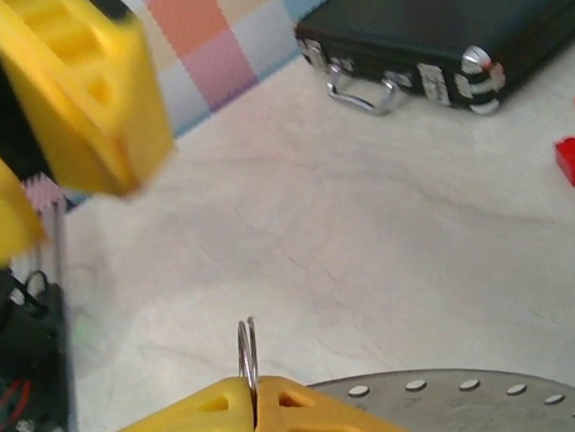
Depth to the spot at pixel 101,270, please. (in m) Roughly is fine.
About 0.54 m

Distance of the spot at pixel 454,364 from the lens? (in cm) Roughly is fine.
About 31 cm

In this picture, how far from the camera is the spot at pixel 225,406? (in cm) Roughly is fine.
About 8 cm

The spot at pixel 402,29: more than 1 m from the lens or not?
No

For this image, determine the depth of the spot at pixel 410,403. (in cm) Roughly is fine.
About 12 cm

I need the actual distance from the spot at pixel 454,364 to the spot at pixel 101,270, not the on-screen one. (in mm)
About 394 mm

